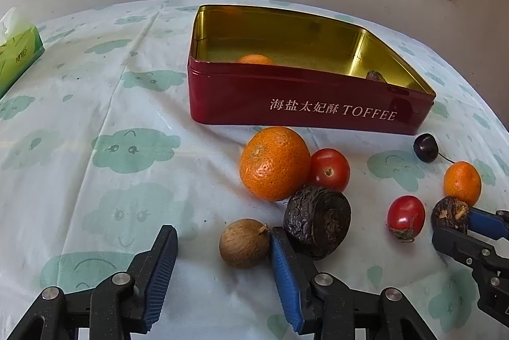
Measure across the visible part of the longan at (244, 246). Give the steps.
Actual size ~ 2.5 cm
Endpoints: (244, 218), (244, 269)
Apparent size = 269 - 218 = 51 px
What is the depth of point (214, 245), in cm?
12.6
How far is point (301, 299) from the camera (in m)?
0.07
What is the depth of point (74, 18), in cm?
40.4
